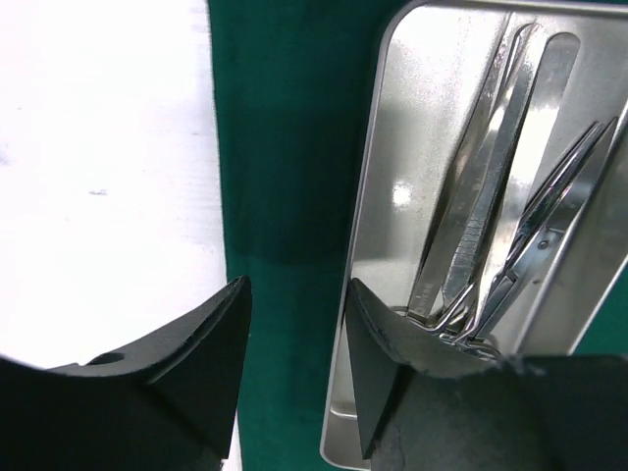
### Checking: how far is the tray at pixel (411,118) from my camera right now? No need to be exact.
~133 millimeters

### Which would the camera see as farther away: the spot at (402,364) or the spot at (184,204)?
the spot at (184,204)

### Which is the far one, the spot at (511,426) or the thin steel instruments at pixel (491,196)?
the thin steel instruments at pixel (491,196)

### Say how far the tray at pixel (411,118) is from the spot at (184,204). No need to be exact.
~95 millimeters

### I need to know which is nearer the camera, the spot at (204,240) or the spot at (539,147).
the spot at (539,147)

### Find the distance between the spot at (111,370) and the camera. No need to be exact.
~63 millimeters

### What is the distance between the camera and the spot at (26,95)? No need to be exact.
~145 millimeters

